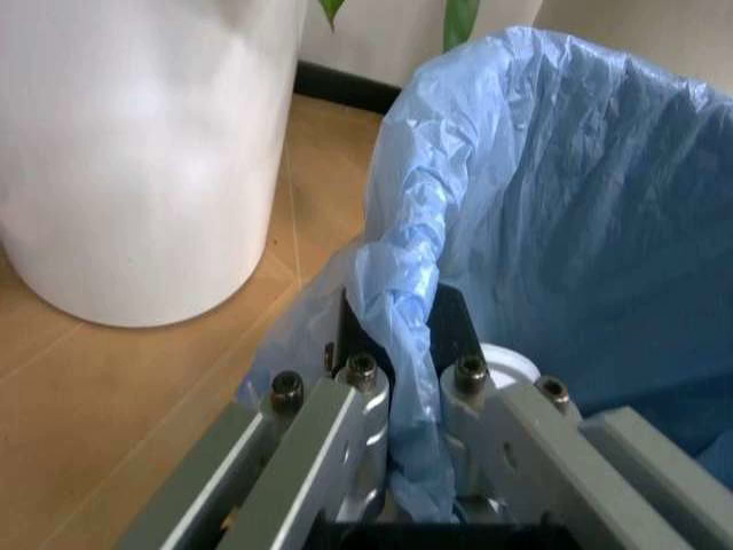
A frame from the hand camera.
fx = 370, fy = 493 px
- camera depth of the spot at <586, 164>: 16.6 centimetres
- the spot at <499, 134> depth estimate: 15.0 centimetres
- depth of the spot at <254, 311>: 52.5 centimetres
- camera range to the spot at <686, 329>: 18.2 centimetres
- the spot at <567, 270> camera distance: 19.7 centimetres
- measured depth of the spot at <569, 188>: 17.3 centimetres
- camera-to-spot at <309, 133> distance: 80.1 centimetres
